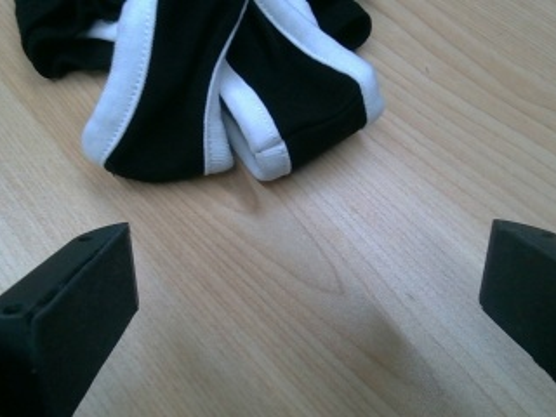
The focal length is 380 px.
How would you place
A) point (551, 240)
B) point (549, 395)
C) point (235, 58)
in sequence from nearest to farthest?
point (551, 240), point (549, 395), point (235, 58)

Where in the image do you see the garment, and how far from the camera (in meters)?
(200, 79), 0.121 meters

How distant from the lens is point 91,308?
0.222ft

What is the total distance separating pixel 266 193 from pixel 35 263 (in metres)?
0.079

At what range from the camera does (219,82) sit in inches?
5.03

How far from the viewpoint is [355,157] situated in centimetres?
14.6

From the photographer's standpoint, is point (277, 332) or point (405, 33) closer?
point (277, 332)

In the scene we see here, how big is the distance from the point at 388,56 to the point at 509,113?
0.057 m

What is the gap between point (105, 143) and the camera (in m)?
0.114

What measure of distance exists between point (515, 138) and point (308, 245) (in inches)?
3.94

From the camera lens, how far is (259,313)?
0.119m

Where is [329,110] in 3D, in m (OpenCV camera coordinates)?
(0.017, -0.032, 0.125)

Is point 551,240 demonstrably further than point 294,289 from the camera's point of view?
No

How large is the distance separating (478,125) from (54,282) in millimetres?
160

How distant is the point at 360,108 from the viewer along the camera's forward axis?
0.126 m

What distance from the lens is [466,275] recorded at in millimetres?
129

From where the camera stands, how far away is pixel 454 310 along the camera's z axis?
12.4 cm

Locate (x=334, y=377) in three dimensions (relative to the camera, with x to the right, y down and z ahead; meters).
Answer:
(0.017, 0.051, 0.113)
